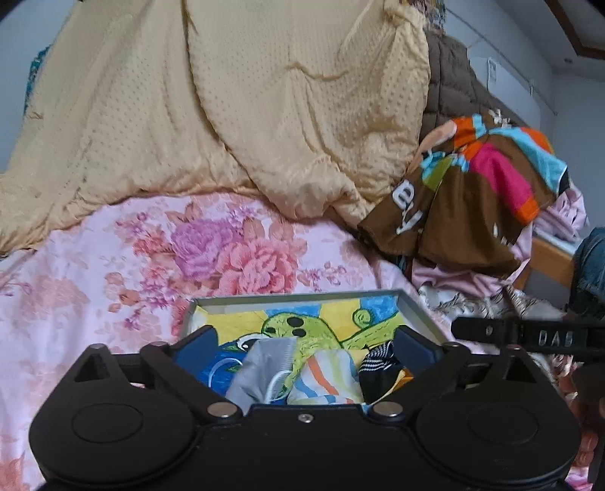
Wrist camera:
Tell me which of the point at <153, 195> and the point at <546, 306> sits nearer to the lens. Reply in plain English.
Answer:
The point at <546, 306> is nearer.
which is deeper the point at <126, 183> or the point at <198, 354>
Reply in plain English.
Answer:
The point at <126, 183> sits farther back.
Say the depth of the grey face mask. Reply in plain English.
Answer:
About 235mm.
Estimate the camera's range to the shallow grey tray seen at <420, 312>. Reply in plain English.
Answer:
About 432mm.
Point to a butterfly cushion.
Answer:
This image doesn't seem to have a butterfly cushion in it.
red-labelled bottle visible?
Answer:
no
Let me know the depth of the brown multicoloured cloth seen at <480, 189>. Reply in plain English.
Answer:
Maybe 435mm.
